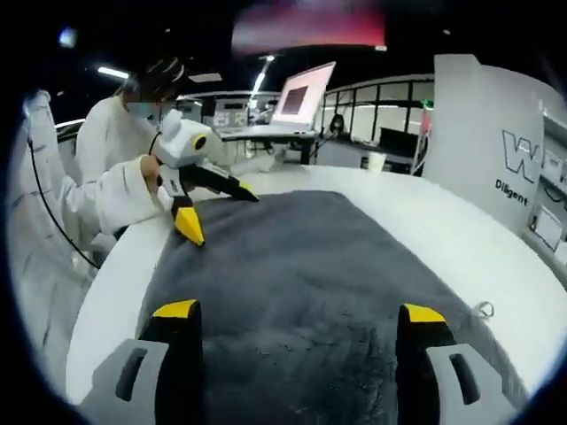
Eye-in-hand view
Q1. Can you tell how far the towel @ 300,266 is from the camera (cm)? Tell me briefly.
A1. The towel @ 300,266 sits 19.7 cm from the camera.

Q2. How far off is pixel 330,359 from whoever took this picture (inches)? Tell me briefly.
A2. Pixel 330,359 sits 4.2 in from the camera.

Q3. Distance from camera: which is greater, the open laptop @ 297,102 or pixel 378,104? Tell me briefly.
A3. Of the open laptop @ 297,102 and pixel 378,104, the one with the larger depth is pixel 378,104.

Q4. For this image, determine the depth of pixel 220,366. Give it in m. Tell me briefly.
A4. The range from the camera to pixel 220,366 is 0.093 m.

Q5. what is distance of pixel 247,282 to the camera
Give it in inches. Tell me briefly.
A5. The camera is separated from pixel 247,282 by 6.6 in.

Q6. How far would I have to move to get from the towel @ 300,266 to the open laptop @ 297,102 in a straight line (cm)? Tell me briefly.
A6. The real-world distance between the towel @ 300,266 and the open laptop @ 297,102 is approximately 58.1 cm.

